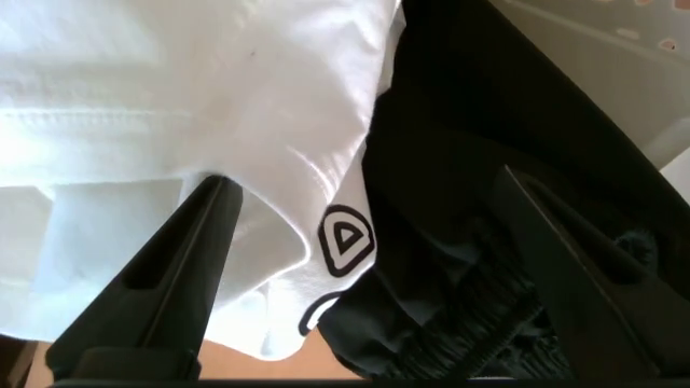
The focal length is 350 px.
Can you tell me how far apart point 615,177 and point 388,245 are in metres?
0.142

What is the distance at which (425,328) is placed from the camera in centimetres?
21.5

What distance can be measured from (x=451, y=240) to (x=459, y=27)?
7.25 inches

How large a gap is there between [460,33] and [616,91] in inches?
5.56

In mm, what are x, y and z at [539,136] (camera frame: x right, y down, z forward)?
(128, -38, 229)

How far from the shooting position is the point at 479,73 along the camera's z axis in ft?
0.861

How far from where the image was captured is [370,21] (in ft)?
0.520

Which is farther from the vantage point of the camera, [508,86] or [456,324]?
[508,86]

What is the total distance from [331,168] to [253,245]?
0.050 m

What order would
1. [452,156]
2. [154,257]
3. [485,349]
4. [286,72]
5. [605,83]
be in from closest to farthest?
[154,257] → [286,72] → [485,349] → [452,156] → [605,83]

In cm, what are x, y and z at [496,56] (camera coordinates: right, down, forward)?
(11.6, -10.6, 26.8)

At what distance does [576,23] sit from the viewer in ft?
1.097

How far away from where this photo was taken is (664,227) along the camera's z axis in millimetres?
206

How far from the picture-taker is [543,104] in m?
0.239

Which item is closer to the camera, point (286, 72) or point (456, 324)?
point (286, 72)

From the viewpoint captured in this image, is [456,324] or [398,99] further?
[398,99]

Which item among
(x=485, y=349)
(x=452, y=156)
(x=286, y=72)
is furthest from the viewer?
(x=452, y=156)

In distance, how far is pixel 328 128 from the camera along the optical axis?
16.2 centimetres

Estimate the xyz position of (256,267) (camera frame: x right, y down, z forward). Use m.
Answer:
(-0.041, 0.034, 0.162)

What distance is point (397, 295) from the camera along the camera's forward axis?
214 millimetres

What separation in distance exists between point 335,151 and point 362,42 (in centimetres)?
5.1

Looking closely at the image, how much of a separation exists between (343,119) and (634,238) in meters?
0.156

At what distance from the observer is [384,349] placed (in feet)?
0.753
